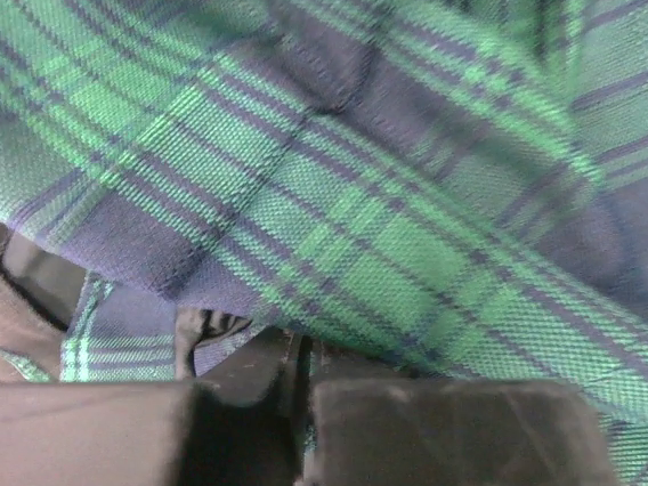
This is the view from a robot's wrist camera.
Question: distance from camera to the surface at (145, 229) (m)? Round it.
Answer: Approximately 0.09 m.

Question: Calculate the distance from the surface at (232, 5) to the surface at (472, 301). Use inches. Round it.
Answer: The distance is about 4 in.

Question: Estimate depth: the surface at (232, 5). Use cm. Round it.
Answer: Close to 11 cm.

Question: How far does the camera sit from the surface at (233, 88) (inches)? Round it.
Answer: The depth is 4 in.

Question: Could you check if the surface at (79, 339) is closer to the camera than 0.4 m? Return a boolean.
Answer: True

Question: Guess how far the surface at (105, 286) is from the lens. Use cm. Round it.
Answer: About 16 cm.

